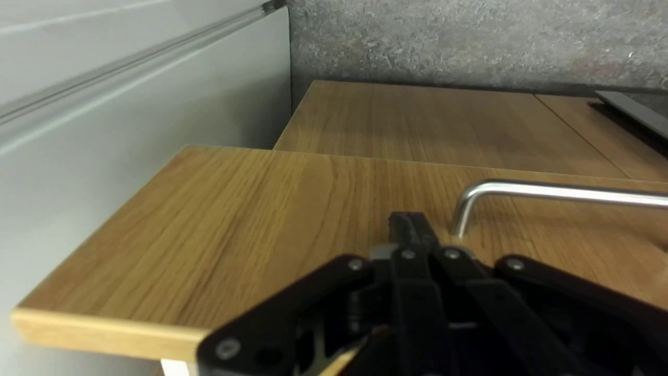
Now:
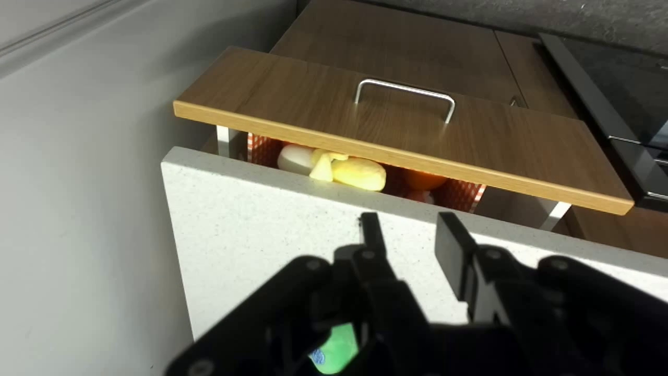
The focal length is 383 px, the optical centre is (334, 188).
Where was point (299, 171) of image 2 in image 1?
out of view
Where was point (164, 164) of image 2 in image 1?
out of view
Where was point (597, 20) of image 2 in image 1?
[650, 68]
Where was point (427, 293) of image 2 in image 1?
out of view
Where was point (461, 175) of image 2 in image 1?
out of view
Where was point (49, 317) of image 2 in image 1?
out of view
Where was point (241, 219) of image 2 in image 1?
out of view
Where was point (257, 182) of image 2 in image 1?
out of view
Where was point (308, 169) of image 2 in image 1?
out of view
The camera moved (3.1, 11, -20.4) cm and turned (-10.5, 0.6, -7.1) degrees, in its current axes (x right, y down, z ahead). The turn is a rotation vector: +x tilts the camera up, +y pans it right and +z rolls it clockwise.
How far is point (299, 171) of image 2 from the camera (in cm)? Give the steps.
In image 1: out of view, so can't triangulate
Depth by eye: about 41.7 cm
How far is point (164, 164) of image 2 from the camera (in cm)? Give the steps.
In image 1: out of view, so can't triangulate
Depth by eye: about 38.2 cm
